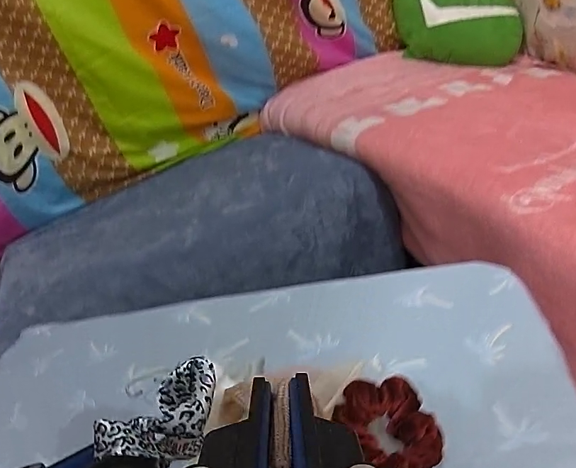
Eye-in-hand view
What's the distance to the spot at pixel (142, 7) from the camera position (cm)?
About 77.4 cm
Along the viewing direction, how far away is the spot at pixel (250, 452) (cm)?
About 8.3 cm
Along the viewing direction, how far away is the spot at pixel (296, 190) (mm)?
About 741 mm
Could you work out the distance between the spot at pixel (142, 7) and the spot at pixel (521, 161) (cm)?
About 74.4 cm
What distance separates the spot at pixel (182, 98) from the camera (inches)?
About 35.8 in
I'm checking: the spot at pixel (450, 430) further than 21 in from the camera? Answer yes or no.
No
